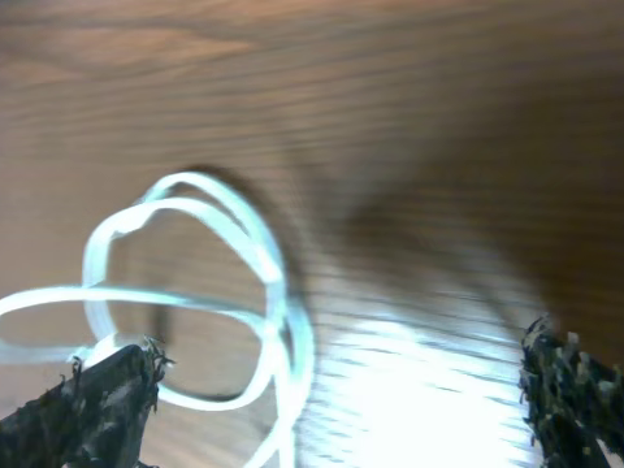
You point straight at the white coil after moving 3.5 cm left and 1.1 cm up.
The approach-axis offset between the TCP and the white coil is 7.1 cm.
